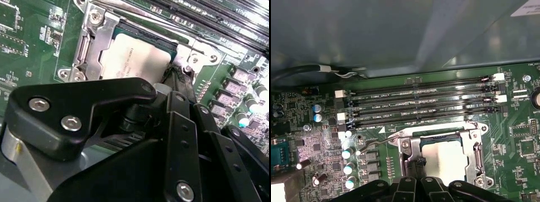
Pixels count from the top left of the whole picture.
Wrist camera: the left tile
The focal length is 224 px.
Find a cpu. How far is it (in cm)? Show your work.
Position in the image: (133, 59)
Edge pixels: (103, 53), (162, 73)
Apparent size = √((162 - 103)² + (73 - 53)²) = 62 px
Physical size ≈ 4.2 cm
Distance = focal length · physical size / apparent size = 224 · 4.2 / 62 = 15.2 cm
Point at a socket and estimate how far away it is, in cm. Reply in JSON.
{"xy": [89, 37], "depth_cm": 14.7}
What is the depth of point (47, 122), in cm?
7.0
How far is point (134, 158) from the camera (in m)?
0.077
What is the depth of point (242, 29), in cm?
14.3
